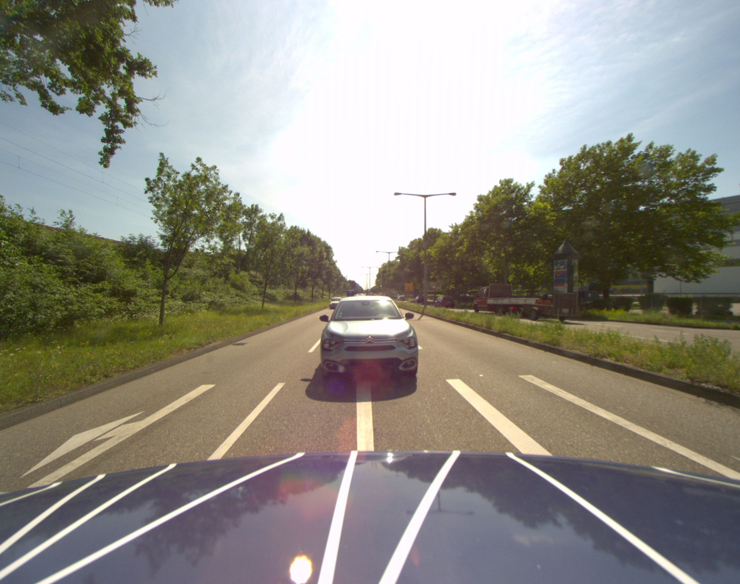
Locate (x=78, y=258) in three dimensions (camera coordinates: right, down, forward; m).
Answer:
(-14.87, -1.71, 14.69)

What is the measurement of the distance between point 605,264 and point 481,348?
24375 millimetres

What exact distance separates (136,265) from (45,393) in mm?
19128

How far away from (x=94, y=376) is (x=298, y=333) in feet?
28.0

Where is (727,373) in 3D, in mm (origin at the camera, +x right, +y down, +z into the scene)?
(5669, 1300, 5080)

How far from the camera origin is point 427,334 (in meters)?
12.3

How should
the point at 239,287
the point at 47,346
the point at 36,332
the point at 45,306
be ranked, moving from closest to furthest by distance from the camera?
the point at 47,346 → the point at 36,332 → the point at 45,306 → the point at 239,287

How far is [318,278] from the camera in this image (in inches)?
1610

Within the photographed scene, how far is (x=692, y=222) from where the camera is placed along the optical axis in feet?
86.1

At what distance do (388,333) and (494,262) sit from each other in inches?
1118

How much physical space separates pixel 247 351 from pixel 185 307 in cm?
1091

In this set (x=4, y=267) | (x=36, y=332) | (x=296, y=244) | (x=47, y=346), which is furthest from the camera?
(x=296, y=244)

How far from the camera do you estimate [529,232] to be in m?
27.6

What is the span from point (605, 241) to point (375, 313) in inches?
1128

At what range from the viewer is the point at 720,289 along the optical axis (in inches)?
2571

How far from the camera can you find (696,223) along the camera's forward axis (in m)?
26.3

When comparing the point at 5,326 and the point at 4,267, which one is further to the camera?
the point at 4,267

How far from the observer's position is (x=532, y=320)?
2001cm

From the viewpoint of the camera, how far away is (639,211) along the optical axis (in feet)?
83.1

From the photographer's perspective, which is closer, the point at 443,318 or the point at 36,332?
the point at 36,332

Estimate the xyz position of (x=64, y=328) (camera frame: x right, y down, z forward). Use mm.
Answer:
(-11169, 1313, 10434)

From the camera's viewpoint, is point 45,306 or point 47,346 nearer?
point 47,346

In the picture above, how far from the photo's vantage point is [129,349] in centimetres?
820
